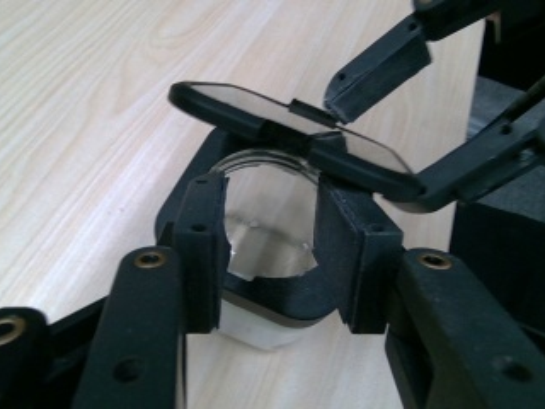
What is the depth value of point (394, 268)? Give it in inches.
3.3

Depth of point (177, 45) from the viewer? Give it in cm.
30.2

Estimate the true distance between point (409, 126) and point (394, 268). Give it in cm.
23.8

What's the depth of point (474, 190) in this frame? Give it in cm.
12.2

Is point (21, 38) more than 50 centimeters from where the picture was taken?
no

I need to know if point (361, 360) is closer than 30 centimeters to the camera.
yes

